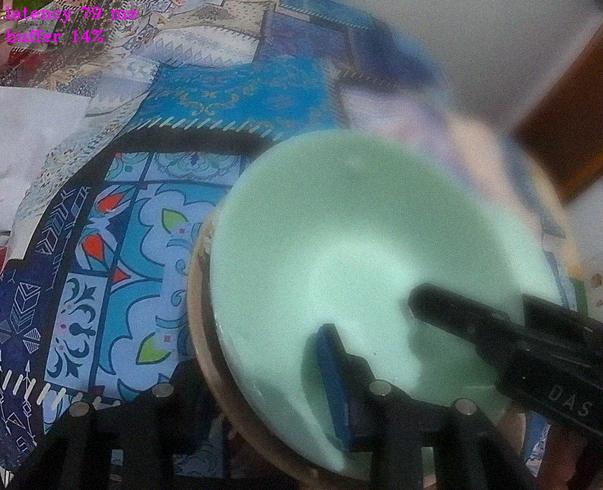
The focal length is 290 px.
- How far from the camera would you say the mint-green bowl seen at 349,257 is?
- 15.4 cm, roughly.
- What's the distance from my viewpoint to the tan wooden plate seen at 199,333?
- Depth: 8.3 cm.
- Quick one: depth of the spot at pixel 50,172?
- Approximately 20.5 cm.
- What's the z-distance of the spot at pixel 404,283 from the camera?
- 15.7 cm, roughly.
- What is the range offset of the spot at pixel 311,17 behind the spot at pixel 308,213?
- Roughly 42.0 cm.
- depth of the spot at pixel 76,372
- Depth: 9.9 cm.
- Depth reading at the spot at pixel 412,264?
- Its depth is about 16.0 cm.
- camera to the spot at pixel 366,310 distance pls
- About 14.3 cm from the camera.
